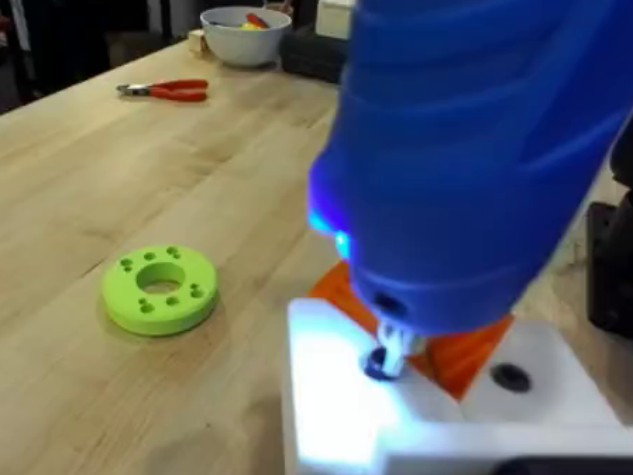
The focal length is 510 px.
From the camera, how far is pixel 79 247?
0.438 meters

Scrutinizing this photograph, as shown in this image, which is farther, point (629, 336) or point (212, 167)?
point (212, 167)

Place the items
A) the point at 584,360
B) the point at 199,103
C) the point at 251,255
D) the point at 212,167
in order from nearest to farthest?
the point at 584,360
the point at 251,255
the point at 212,167
the point at 199,103

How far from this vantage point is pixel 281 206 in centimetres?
52.6

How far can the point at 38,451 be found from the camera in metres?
0.285

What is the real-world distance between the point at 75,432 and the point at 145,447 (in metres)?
0.046

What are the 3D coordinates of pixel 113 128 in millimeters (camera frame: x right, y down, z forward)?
(-259, -139, 635)

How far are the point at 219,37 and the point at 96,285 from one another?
541 millimetres

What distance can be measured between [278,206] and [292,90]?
13.18 inches

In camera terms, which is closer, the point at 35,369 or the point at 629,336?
the point at 35,369

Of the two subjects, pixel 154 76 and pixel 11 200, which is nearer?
pixel 11 200

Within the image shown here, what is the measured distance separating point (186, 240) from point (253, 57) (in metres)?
0.472

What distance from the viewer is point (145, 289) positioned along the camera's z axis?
1.308 feet

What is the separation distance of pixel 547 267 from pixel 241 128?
1.288 feet

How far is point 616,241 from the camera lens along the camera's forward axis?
0.463m

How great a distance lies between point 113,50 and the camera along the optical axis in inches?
87.45

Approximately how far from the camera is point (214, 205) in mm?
514

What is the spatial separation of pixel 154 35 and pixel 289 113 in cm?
195.4

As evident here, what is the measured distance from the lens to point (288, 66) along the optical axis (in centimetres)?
85.2

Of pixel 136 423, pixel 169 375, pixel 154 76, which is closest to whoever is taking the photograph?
pixel 136 423

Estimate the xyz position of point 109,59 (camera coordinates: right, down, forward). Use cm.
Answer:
(-101.0, -86.7, 242.0)

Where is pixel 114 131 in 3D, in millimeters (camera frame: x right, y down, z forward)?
(-256, -135, 631)

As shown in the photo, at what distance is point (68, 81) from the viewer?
8.150ft
